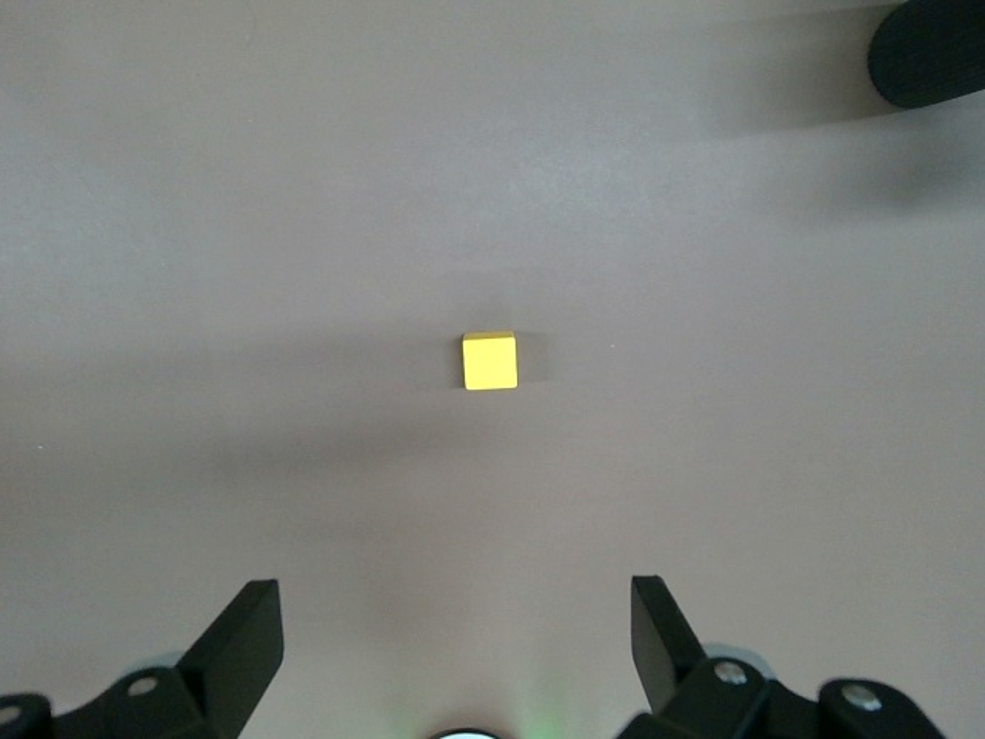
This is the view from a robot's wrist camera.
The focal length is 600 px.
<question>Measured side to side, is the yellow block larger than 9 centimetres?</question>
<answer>No.</answer>
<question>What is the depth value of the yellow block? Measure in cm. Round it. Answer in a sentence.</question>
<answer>Seen from the camera, the yellow block lies at a depth of 56 centimetres.</answer>
